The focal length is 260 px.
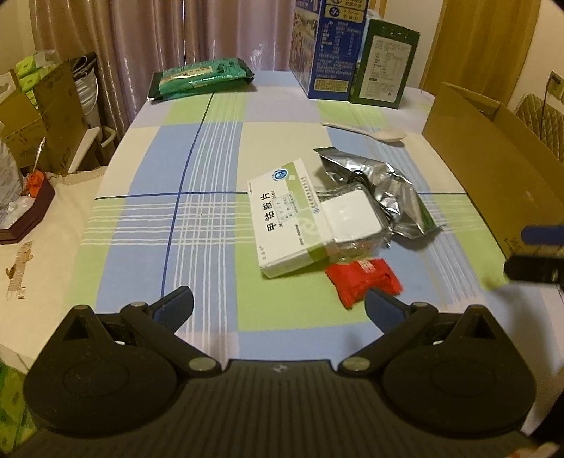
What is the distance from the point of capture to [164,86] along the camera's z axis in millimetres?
446

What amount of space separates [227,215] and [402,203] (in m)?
0.206

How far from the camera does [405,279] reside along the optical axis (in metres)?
0.261

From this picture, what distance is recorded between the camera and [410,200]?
284 mm

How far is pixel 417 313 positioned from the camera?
8.6cm

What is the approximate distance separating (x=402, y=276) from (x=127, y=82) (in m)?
1.619

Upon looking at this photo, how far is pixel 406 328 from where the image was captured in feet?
0.249

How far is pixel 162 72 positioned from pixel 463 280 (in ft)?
2.327

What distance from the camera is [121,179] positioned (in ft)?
1.050

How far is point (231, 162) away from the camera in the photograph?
35.6cm

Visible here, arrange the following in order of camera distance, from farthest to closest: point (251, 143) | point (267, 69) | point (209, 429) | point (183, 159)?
point (267, 69) > point (251, 143) > point (183, 159) > point (209, 429)

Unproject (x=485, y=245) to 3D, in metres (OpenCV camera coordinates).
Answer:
(0.306, 0.029, 0.302)

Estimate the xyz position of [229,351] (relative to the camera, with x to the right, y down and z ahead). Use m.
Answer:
(-0.043, 0.107, 0.203)

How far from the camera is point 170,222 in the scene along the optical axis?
0.932 feet

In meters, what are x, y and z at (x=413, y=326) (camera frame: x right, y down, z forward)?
(0.046, 0.034, 0.077)

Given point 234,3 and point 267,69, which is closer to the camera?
point 234,3

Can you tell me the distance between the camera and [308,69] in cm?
47.5

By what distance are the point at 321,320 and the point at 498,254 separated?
302 millimetres

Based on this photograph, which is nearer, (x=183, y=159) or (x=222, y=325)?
(x=222, y=325)

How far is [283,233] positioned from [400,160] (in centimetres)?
28.2

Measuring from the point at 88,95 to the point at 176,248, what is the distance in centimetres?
129.6

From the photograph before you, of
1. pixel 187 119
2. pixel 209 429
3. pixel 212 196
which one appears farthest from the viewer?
pixel 187 119

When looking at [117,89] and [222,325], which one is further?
[117,89]
